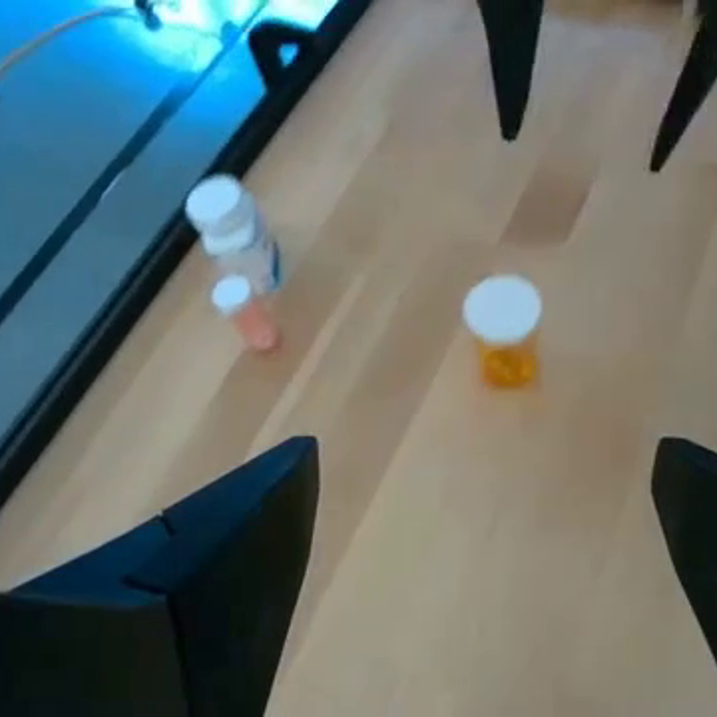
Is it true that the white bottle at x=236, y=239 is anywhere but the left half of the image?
no

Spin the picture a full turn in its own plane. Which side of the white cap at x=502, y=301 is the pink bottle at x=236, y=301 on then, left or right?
left

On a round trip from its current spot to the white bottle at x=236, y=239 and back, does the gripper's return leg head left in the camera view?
no

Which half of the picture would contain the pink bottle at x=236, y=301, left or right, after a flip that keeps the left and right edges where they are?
left

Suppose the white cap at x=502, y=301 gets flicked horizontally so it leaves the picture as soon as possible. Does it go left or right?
right

